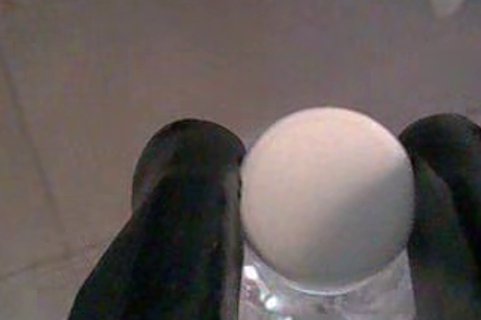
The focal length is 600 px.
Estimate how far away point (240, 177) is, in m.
0.085
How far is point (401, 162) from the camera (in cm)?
8.7
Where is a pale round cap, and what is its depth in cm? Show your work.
Location: (326, 174)
Edge pixels: (327, 107), (327, 290)
Size in pixels = 290 - 107 = 183 px
Real size ≈ 2.6 cm
Distance from the camera = focal length × real size / size in pixels = 600 × 2.6 / 183 = 8.5 cm
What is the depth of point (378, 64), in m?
0.648
